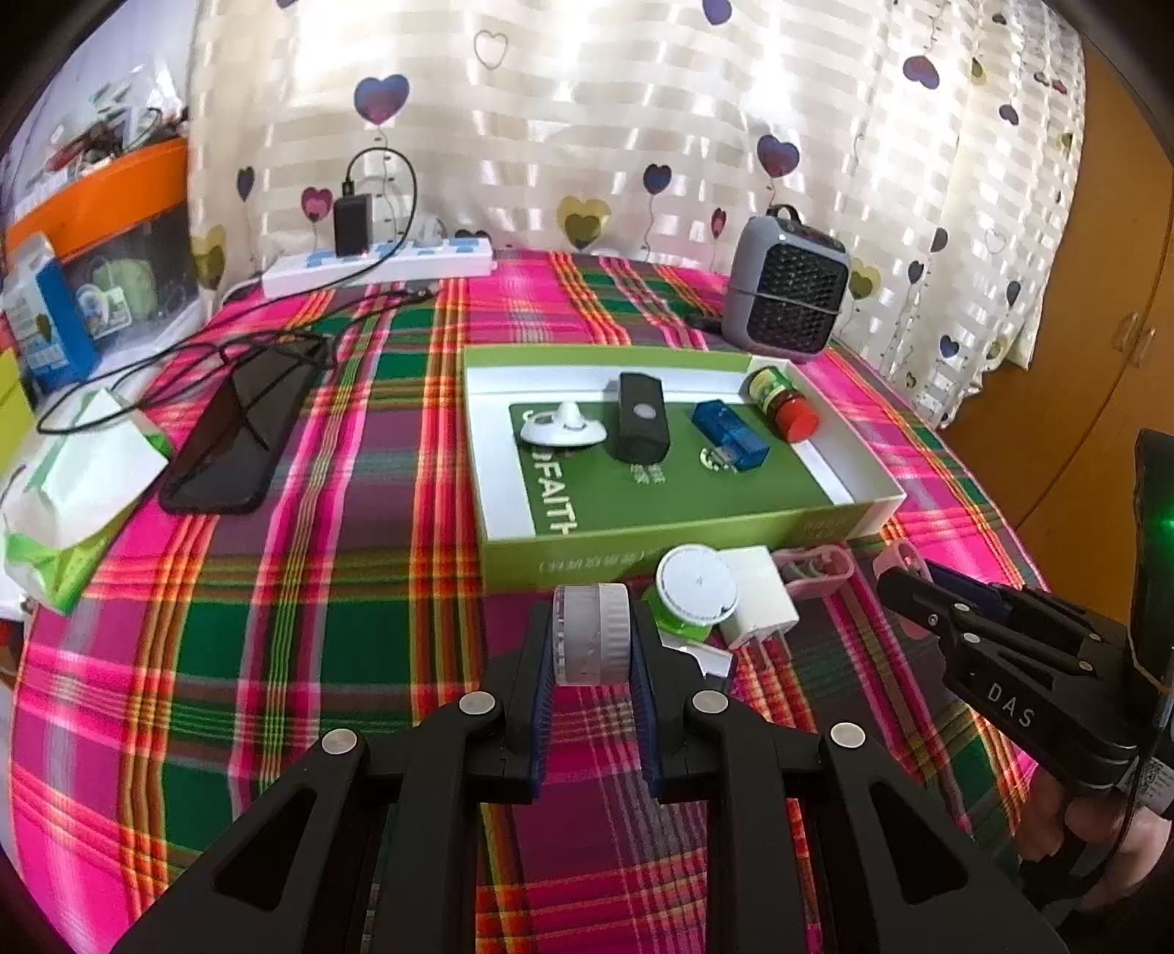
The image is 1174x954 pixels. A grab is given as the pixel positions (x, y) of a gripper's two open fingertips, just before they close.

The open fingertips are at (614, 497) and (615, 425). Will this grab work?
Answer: No

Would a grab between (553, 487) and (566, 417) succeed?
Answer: Yes

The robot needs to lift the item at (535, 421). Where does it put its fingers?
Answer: [[522, 417], [599, 483]]

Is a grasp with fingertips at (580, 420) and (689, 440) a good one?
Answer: Yes

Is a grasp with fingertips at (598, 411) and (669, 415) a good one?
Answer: Yes

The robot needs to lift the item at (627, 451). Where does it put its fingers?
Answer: [[594, 421], [674, 433]]

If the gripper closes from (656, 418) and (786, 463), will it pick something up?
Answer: No

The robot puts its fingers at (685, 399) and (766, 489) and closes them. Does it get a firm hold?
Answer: Yes

